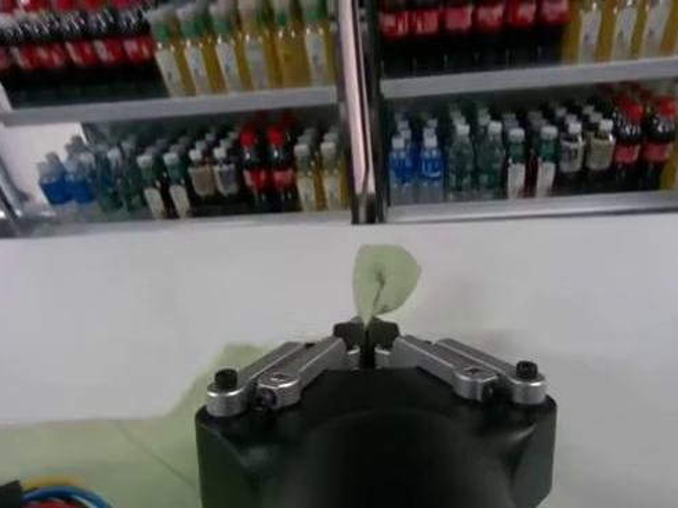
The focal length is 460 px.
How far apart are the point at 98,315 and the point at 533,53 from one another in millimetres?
1085

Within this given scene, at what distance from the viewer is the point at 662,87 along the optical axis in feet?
4.006

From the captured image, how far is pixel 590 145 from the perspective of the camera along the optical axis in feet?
3.595

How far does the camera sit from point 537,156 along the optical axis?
1142mm

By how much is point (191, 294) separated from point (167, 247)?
74mm

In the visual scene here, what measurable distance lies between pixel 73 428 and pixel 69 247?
0.207 meters

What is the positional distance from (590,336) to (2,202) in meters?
1.477

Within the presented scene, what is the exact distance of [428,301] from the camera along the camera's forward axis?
0.292 m

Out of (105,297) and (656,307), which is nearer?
(656,307)

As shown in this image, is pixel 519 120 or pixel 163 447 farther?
pixel 519 120

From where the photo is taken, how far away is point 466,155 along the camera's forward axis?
1.149 meters

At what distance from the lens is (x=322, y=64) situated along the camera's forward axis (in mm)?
1088

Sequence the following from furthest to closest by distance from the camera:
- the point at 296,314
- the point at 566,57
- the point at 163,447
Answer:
the point at 566,57, the point at 296,314, the point at 163,447

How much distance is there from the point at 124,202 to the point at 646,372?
1355mm

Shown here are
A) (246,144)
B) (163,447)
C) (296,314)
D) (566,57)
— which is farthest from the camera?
(246,144)

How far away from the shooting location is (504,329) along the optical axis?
0.263m

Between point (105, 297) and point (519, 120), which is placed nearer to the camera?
point (105, 297)

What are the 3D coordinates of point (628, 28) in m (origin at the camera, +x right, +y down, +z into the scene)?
(0.650, -0.506, 0.970)

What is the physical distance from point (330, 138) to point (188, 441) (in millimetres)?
1083

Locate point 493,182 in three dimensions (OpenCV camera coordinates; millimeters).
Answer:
(412, -189, 1185)

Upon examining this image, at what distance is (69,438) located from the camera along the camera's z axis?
24.1 centimetres

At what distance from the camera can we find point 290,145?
1.235 metres

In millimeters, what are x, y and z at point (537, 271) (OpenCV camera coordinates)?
(137, 12, 303)
